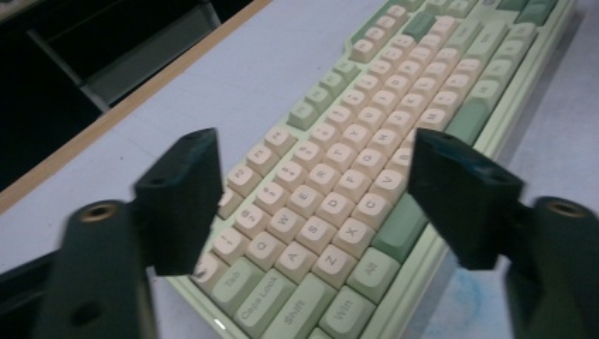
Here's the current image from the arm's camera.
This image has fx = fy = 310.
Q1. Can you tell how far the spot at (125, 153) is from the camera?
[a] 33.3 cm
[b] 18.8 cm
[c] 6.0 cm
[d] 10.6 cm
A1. a

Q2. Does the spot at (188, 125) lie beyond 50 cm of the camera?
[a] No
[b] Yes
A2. a

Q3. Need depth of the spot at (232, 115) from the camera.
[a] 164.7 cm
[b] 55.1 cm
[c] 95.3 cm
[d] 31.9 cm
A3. d

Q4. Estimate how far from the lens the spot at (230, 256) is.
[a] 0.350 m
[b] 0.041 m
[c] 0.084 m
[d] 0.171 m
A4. d

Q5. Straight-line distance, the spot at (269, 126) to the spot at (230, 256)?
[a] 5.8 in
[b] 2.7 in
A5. a

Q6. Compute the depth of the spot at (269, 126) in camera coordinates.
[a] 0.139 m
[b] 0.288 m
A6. b

